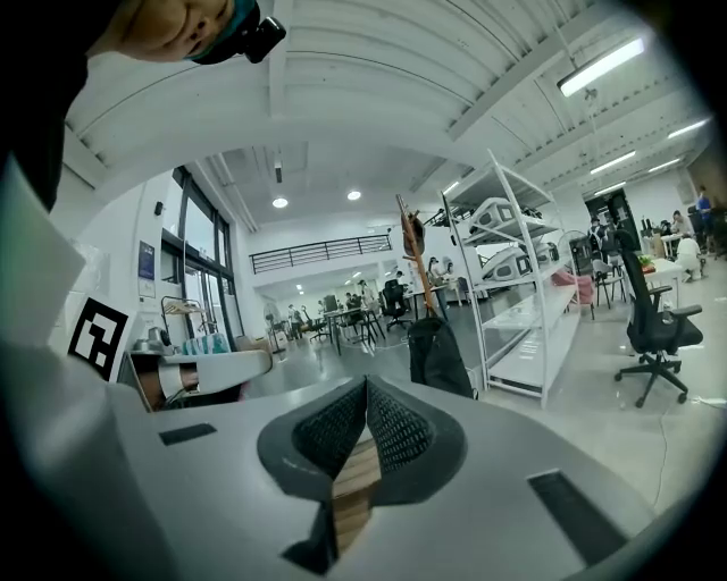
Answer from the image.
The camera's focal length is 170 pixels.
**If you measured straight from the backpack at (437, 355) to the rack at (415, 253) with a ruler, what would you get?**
Around 55.6cm.

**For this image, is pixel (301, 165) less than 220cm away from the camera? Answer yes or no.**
No.

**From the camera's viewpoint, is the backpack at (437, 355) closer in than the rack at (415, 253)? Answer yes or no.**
Yes.

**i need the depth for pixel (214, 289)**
Around 345.4cm.

